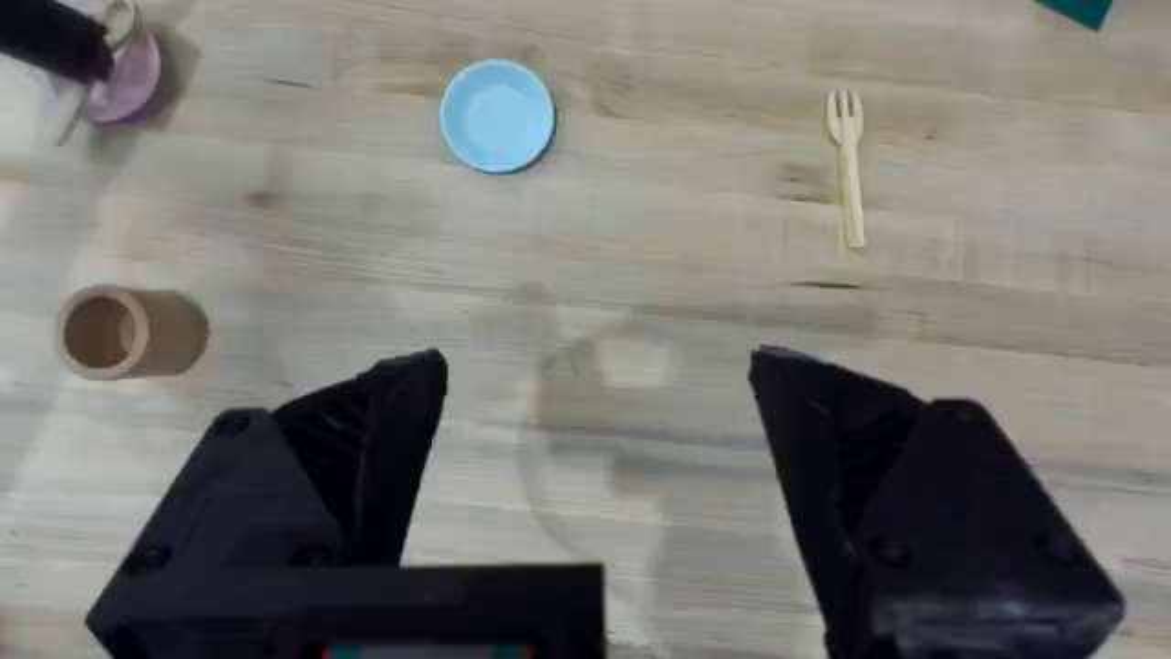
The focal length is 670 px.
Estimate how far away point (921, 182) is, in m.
0.483
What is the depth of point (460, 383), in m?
0.466
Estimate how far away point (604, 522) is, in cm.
46.7
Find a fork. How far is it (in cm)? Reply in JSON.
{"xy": [846, 163], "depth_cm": 47.8}
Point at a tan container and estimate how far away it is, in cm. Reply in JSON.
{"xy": [134, 330], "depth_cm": 44.0}
